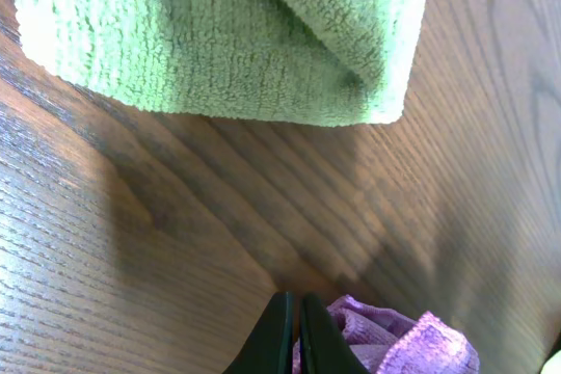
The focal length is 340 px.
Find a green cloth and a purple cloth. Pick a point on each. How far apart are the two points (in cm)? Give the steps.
Green cloth: at (302, 61), depth ≈ 13.3 cm
Purple cloth: at (399, 346), depth ≈ 14.9 cm
Offset in the image plane ≈ 12.7 cm
Depth offset = 14.9 − 13.3 = 1.6 cm
Straight-line distance = √(offset in the image plane² + depth offset²) = √(12.7² + 1.6²) = 12.8 cm
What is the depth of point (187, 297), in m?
0.145
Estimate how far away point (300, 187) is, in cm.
16.8
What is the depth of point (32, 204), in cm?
11.0
